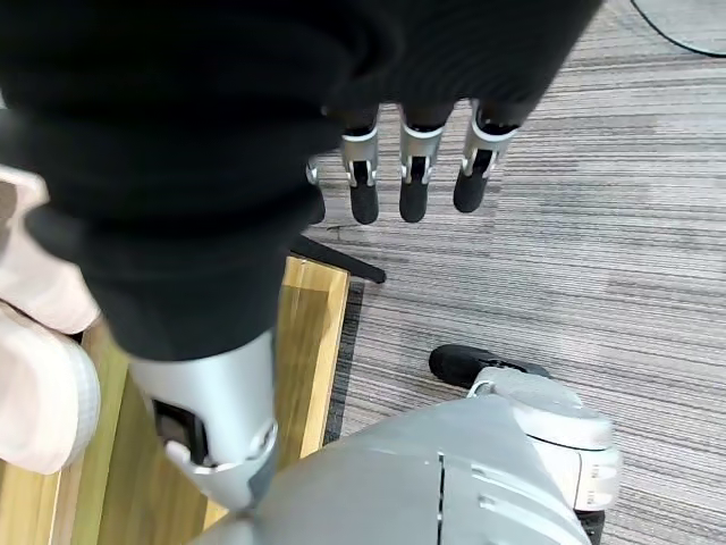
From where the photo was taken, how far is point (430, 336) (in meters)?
0.59

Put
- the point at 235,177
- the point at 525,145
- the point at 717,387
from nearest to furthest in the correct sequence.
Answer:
the point at 235,177
the point at 717,387
the point at 525,145

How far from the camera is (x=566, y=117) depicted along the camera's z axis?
0.54 meters

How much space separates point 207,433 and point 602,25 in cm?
76.1

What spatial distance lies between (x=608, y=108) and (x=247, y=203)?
67.4 centimetres

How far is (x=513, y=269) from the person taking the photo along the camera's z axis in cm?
55.1

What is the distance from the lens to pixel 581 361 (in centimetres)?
50.8

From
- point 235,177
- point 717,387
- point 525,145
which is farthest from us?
point 525,145

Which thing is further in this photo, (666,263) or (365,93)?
(666,263)

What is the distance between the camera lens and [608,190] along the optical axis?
20.21 inches

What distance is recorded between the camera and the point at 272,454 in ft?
0.25

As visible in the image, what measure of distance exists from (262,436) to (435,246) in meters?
0.56

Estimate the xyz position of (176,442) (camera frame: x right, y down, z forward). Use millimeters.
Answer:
(-32, 28, 65)

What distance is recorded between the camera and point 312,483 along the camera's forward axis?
70 millimetres

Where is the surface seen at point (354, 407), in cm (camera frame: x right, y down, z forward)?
(1.2, 20.4, 63.1)

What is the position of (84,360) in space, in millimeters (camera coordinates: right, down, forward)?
(-169, 43, 226)

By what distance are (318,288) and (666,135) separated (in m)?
0.54

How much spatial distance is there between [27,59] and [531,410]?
29.1cm

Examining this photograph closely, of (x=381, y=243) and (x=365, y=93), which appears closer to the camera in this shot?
(x=365, y=93)

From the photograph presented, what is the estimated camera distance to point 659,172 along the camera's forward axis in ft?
1.62

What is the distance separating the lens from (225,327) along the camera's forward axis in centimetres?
5.2

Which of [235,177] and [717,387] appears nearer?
[235,177]

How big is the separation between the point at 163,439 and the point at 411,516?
0.05 meters
